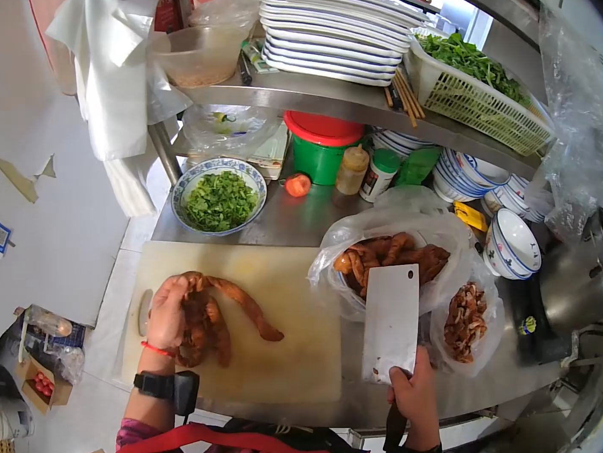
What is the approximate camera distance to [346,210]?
0.67 m

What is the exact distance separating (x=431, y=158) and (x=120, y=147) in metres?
0.67

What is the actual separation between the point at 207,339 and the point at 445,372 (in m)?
0.50

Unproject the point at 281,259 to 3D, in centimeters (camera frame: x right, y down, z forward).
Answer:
(-4.2, 7.0, 54.9)

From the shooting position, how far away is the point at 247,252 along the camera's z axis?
1.810 ft

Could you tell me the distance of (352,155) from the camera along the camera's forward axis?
525 millimetres

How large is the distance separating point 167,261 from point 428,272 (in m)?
0.52

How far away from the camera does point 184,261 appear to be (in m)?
0.52

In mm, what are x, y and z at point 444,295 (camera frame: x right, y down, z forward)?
(234, 105, 368)

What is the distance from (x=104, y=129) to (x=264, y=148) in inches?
16.83

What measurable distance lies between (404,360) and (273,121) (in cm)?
59.6

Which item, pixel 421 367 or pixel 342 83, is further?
pixel 342 83

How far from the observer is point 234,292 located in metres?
0.49

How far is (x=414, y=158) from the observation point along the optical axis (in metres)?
0.57

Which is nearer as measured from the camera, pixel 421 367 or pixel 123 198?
pixel 421 367

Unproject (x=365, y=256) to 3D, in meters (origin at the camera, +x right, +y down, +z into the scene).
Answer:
(0.116, 0.052, 0.459)

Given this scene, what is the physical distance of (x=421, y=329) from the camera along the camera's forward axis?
1.602ft

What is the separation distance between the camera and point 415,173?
1.985ft

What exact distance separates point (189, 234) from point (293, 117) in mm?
371

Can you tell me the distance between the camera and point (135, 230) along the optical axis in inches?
52.49
